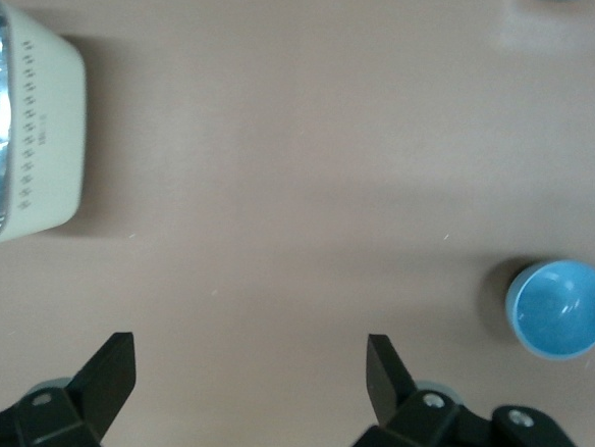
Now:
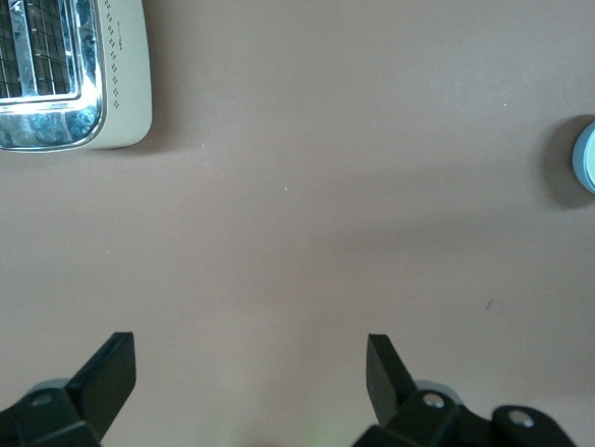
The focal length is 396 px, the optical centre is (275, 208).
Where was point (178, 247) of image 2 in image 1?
[91, 338]
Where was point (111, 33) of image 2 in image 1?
[30, 129]
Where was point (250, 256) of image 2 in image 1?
[167, 357]
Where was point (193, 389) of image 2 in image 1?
out of view
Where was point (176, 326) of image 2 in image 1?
hidden
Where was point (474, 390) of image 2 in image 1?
out of view
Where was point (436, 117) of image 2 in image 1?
[377, 240]
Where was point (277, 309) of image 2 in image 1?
[189, 416]
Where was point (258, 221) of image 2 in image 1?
[180, 322]
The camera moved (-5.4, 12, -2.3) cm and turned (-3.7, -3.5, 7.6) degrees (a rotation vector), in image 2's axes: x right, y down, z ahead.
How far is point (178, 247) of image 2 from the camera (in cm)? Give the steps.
Match in image 1: (91, 338)
Lens distortion: small
Corrected for the turn = (91, 338) rotated by (3.7, 3.5, -7.6) degrees = (139, 328)
Shift in y = 328 - 247 = 81 px
Pixels from centre = 328 - 208 = 120 px
Depth = (focal length × move down - pixels from centre × move ahead) / shift = (396 × 12 - 120 × (-2.3)) / 81 = (4752 - (-276)) / 81 = 5028 / 81 = 62.1 cm
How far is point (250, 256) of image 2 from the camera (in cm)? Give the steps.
Match in image 1: (167, 357)
Lens distortion: small
Corrected for the turn = (167, 357) rotated by (3.7, 3.5, -7.6) degrees = (213, 338)
Shift in y = 338 - 256 = 82 px
Pixels from centre = 338 - 208 = 130 px
Depth = (focal length × move down - pixels from centre × move ahead) / shift = (396 × 12 - 130 × (-2.3)) / 82 = (4752 - (-299)) / 82 = 5051 / 82 = 61.6 cm
